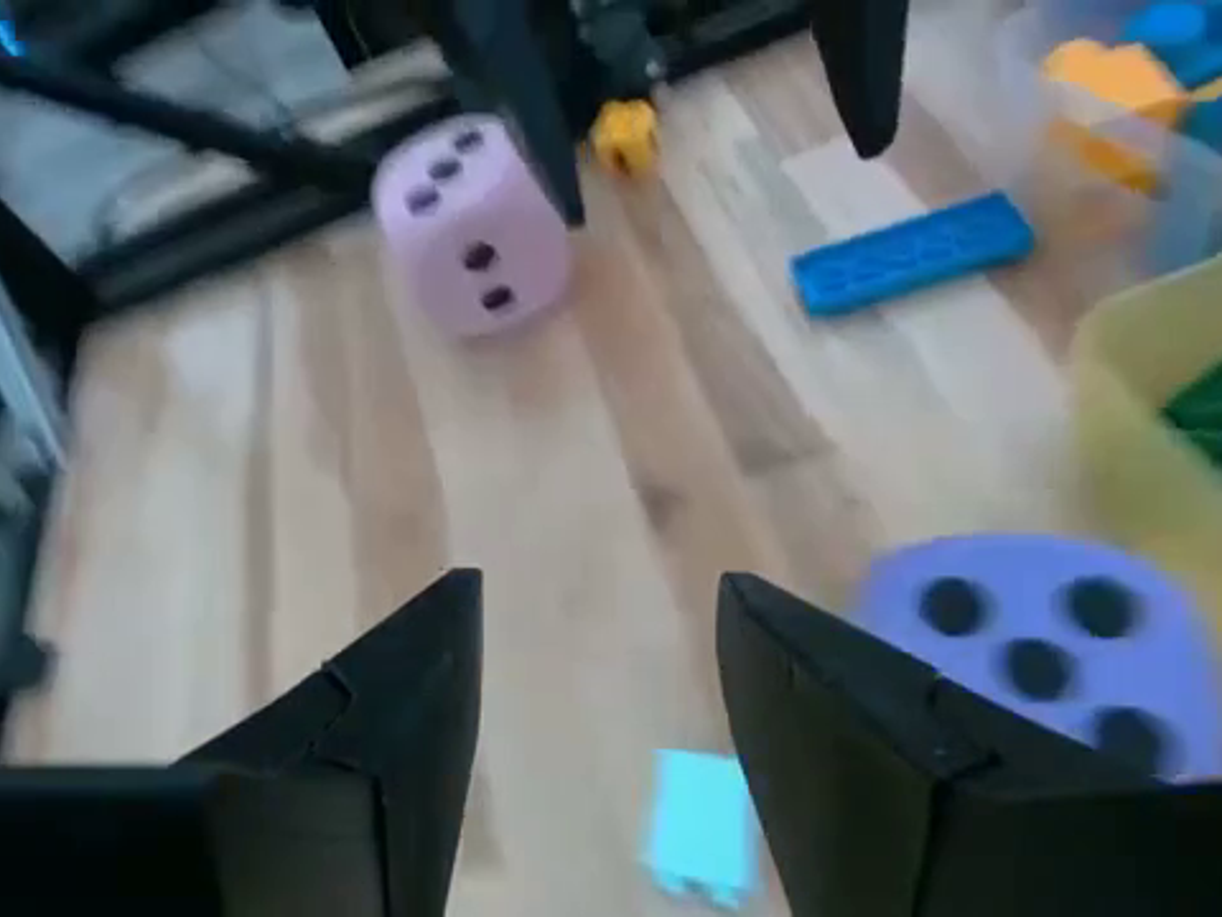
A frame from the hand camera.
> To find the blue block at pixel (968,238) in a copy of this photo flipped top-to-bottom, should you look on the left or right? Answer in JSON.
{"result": "right"}
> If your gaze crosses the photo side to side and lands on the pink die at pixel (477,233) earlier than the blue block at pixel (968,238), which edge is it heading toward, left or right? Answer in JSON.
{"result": "right"}
